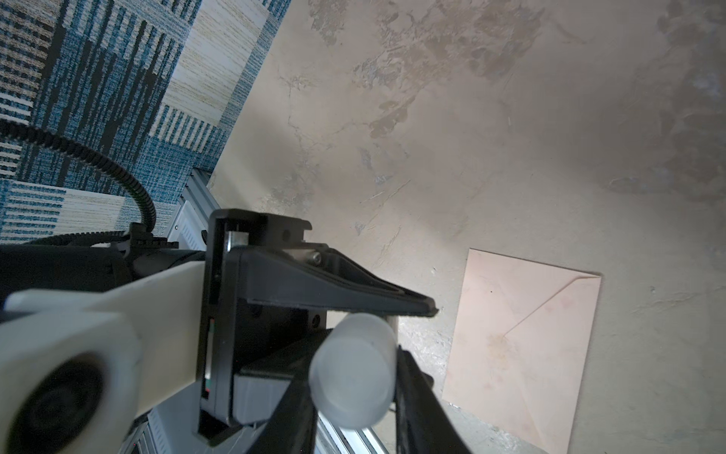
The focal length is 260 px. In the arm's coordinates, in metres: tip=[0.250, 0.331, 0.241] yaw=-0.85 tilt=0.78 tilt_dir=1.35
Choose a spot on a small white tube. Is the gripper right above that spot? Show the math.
Small white tube: at (354, 373)
Where the gripper would land: (356, 369)
Gap right in the picture ≈ 0.010 m
Gap up in the picture ≈ 0.006 m
Picture right, in the arm's axes = (cos(yaw), sin(yaw)) = (cos(-0.85), sin(-0.85)) = (0.660, -0.751)
Picture up, in the arm's axes = (-sin(yaw), cos(yaw)) = (0.751, 0.660)
Move = gap right × picture right + gap up × picture up = 0.010 × (0.660, -0.751) + 0.006 × (0.751, 0.660) = (0.011, -0.004) m
Target = tip + move = (0.250, 0.331) + (0.011, -0.004) = (0.261, 0.327) m
Length of the move = √(0.011² + (-0.004)²) = 0.012 m
Lined up (within 0.02 m)? 0.012 < 0.02, so yes
